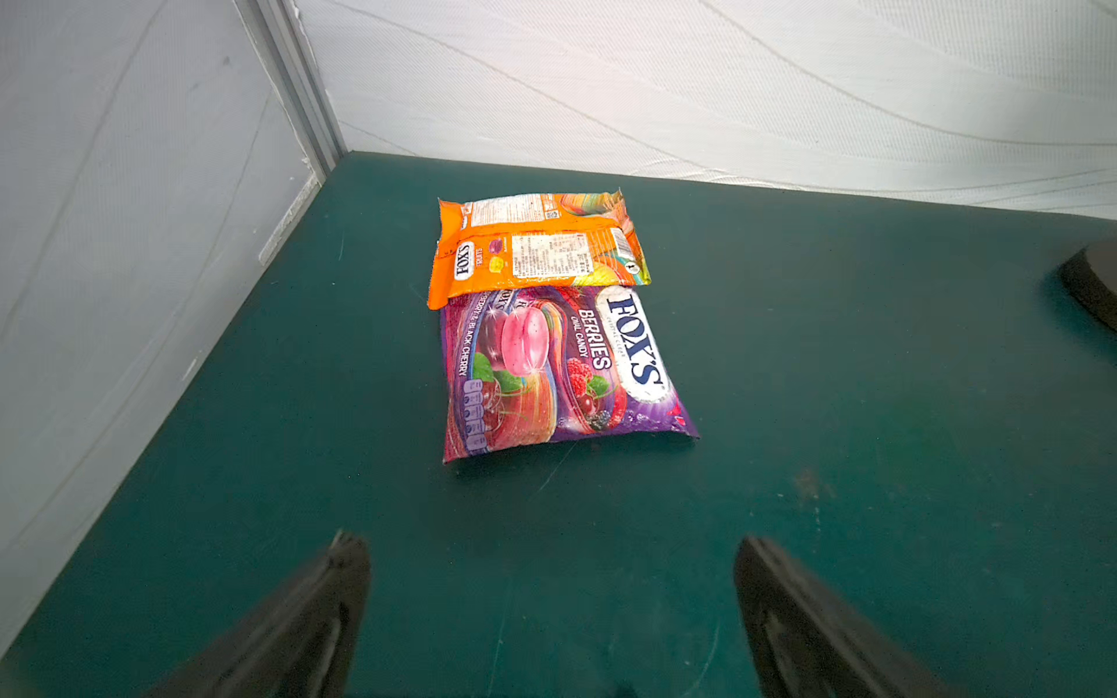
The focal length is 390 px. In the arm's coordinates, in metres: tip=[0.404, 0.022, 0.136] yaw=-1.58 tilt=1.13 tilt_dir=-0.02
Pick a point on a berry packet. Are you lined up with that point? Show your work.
Berry packet: at (556, 371)
Spot straight below the gripper: (546, 612)
Offset right in the picture ≈ 0.005 m
Offset up in the picture ≈ 0.114 m
Picture right, in the arm's axes = (cos(yaw), sin(yaw)) = (cos(-1.58), sin(-1.58)) = (-0.009, -1.000)
Picture up, in the arm's axes = (-sin(yaw), cos(yaw)) = (1.000, -0.009)
Move = offset right × picture right + offset up × picture up = 0.005 × (-0.009, -1.000) + 0.114 × (1.000, -0.009) = (0.114, -0.006) m
New position = tip + move = (0.404, 0.022) + (0.114, -0.006) = (0.518, 0.016) m
Length of the move = √(0.114² + (-0.006)²) = 0.114 m
Lined up (within 0.02 m)? 0.114 ≥ 0.02, so no
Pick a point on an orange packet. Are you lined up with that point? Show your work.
Orange packet: at (525, 241)
Spot straight below the gripper: (546, 612)
Offset right in the picture ≈ -0.019 m
Offset up in the picture ≈ 0.227 m
Picture right, in the arm's axes = (cos(yaw), sin(yaw)) = (cos(-1.58), sin(-1.58)) = (-0.009, -1.000)
Picture up, in the arm's axes = (-sin(yaw), cos(yaw)) = (1.000, -0.009)
Move = offset right × picture right + offset up × picture up = -0.019 × (-0.009, -1.000) + 0.227 × (1.000, -0.009) = (0.227, 0.017) m
New position = tip + move = (0.404, 0.022) + (0.227, 0.017) = (0.631, 0.039) m
Length of the move = √(0.227² + 0.017²) = 0.228 m
Lined up (within 0.02 m)? 0.228 ≥ 0.02, so no
